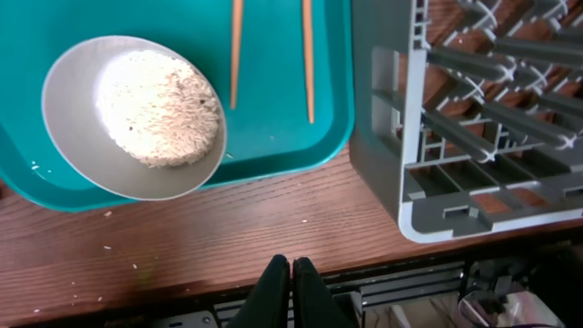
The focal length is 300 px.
Range to the point at column 15, row 284? (Unit: cm)
32.3 cm.

Q: distance between the point at column 302, row 196 and the point at column 179, row 263? (Unit: cm)
16.0 cm.

Is it more than 30 cm from the camera to the point at column 398, row 205? Yes or no?
No.

